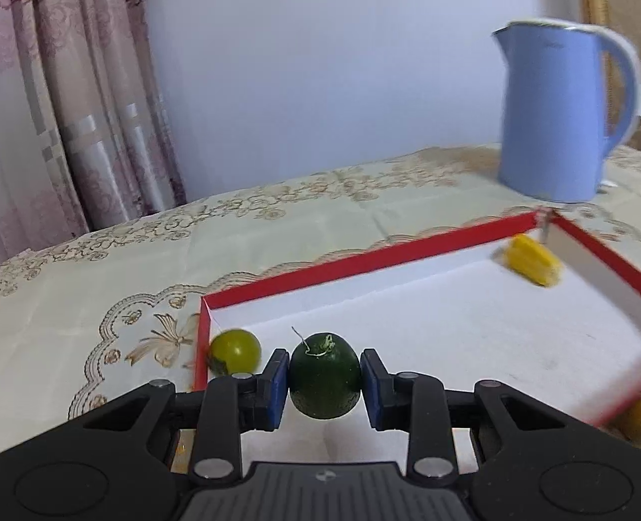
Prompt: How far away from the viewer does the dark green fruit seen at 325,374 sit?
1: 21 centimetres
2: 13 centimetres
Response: 2

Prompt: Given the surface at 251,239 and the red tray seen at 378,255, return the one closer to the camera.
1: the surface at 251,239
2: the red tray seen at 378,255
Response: 2

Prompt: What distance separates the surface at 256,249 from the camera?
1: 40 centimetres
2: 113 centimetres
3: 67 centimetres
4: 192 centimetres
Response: 1

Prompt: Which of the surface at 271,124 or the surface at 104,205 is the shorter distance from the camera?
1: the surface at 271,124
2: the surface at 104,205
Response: 2

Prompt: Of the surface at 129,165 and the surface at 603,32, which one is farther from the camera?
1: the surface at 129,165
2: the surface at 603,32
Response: 1

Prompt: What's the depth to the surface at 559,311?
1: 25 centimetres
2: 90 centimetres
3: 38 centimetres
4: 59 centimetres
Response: 1

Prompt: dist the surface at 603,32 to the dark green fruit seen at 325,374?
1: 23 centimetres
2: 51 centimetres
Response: 2

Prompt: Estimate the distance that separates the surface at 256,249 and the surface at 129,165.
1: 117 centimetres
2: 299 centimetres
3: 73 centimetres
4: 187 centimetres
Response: 3

